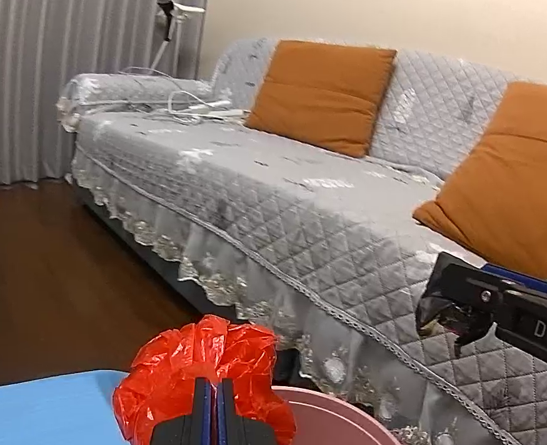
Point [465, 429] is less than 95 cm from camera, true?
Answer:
yes
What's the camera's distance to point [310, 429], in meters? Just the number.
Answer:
0.381
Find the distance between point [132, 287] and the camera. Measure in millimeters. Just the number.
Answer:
1022
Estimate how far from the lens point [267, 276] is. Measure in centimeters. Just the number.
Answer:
66.1
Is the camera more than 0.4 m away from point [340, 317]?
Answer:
yes
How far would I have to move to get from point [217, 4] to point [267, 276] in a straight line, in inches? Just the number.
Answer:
78.2
